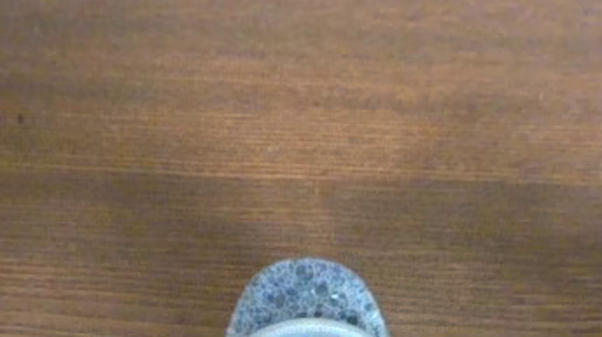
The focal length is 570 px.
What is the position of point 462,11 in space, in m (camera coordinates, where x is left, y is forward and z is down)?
(-0.083, 0.302, -0.081)

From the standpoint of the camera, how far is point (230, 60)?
11.58 inches

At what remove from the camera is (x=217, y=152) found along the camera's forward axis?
0.903 feet

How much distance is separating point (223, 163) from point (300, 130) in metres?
0.041

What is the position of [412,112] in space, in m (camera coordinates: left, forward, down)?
(-0.054, 0.280, -0.027)

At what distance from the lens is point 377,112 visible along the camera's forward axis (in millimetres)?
280

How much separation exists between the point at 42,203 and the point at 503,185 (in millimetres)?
217

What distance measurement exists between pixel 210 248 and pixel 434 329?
105 mm

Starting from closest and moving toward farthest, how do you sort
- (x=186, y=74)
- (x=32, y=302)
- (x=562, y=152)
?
1. (x=32, y=302)
2. (x=562, y=152)
3. (x=186, y=74)

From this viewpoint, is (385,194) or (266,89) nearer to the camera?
(385,194)

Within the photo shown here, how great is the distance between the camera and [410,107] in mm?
281

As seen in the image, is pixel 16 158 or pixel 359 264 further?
pixel 16 158

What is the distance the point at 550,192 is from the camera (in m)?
0.264

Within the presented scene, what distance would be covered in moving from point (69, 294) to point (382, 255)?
14.2 centimetres

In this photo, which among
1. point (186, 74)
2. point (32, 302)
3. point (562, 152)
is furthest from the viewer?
point (186, 74)

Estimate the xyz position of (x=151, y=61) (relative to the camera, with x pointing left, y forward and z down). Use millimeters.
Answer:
(78, 295, -55)

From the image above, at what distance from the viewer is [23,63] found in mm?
296

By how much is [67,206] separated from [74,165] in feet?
0.071

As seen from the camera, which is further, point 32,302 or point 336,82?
point 336,82

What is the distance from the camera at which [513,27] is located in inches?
11.72

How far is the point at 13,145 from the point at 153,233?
8.7cm

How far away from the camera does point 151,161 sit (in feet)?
0.898

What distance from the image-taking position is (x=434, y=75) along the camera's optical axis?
0.943 ft
